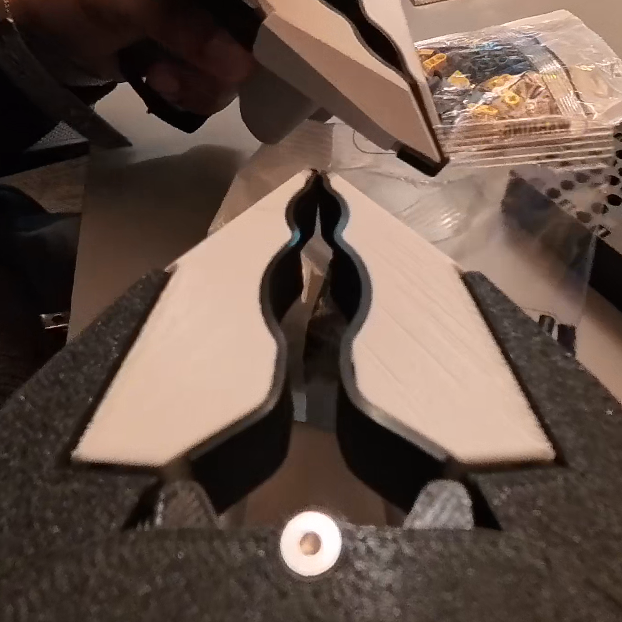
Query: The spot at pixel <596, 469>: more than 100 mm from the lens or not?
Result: No
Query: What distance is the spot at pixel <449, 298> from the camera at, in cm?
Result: About 9.0 cm
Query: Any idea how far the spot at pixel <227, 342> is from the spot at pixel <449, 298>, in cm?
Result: About 3.9 cm
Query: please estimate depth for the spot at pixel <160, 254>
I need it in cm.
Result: About 23.3 cm
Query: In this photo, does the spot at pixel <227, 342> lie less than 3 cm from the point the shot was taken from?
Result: No
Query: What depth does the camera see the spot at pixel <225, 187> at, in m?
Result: About 0.253 m
